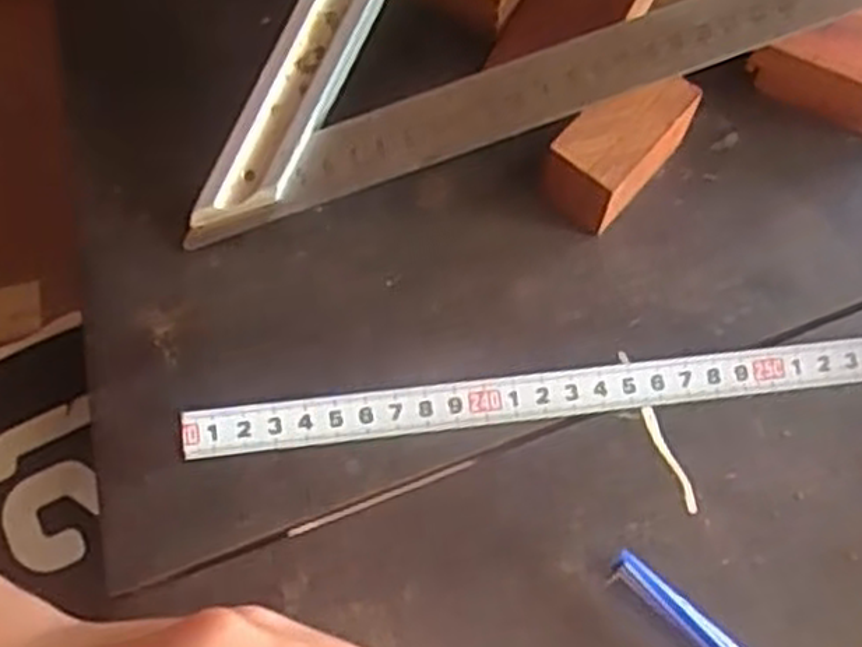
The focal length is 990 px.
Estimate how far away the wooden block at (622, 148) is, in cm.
36.1
